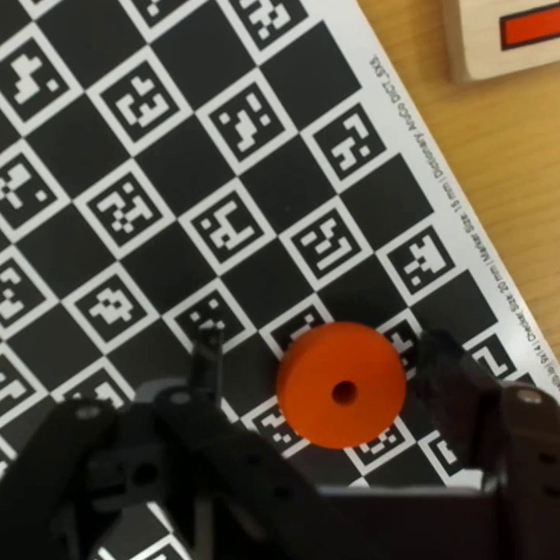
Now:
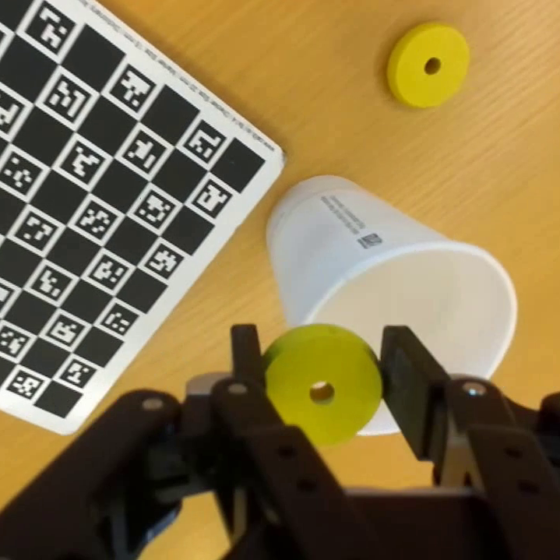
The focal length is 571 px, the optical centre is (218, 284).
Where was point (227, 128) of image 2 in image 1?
[525, 358]
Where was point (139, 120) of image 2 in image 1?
[410, 307]
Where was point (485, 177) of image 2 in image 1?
out of view
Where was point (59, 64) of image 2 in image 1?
[340, 196]
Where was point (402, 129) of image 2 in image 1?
out of view
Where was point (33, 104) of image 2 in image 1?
[276, 237]
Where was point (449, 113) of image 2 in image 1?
out of view
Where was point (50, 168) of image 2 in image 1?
[256, 332]
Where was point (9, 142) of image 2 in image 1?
[219, 277]
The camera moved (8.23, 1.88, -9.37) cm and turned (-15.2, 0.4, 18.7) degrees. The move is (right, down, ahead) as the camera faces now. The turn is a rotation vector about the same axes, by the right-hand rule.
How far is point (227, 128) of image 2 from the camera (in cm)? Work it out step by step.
Same point in image 1: (525, 358)
Lens distortion: small
Corrected for the turn = (525, 358) rotated by (15.2, -0.4, -18.7) degrees = (510, 104)
Parallax in x = 510 − 227 = 283 px
Pixels from centre = 510 − 218 = 292 px
Depth = (focal length × move right − pixels from centre × move ahead) / parallax = (571 × 8.23 − 292 × (-9.37)) / 283 = (4699.33 − (-2736.04)) / 283 = 7435.37 / 283 = 26.3 cm
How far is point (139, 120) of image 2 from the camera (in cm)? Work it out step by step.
Same point in image 1: (410, 307)
Lens distortion: small
Corrected for the turn = (410, 307) rotated by (15.2, -0.4, -18.7) degrees = (385, 91)
Parallax in x = 385 − 139 = 246 px
Pixels from centre = 385 − 218 = 167 px
Depth = (focal length × move right − pixels from centre × move ahead) / parallax = (571 × 8.23 − 167 × (-9.37)) / 246 = (4699.33 − (-1564.79)) / 246 = 6264.12 / 246 = 25.5 cm
